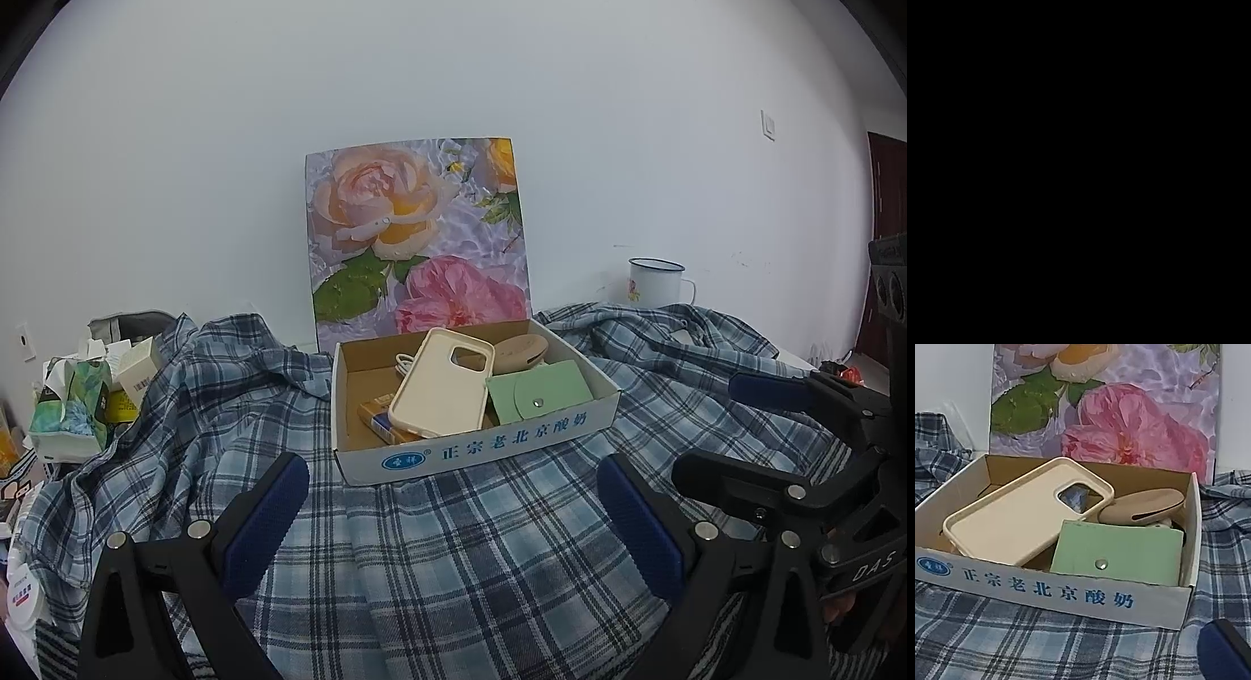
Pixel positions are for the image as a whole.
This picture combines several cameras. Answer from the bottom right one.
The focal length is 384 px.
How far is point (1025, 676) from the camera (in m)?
0.217
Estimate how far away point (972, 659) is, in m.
0.232
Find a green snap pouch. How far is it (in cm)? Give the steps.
Pixel: (1116, 554)
Edges: (1056, 544), (1180, 557)
Apparent span = sqrt((1180 - 1056)**2 + (557 - 544)**2) = 125 px
Actual span ~ 9.4 cm
Distance = focal length * actual span / apparent span = 384 * 9.4 / 125 = 28.9 cm
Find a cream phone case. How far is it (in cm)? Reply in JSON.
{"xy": [1022, 517], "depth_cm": 32.1}
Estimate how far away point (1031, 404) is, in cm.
48.3
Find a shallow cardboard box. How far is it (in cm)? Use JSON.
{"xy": [1035, 585], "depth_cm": 25.8}
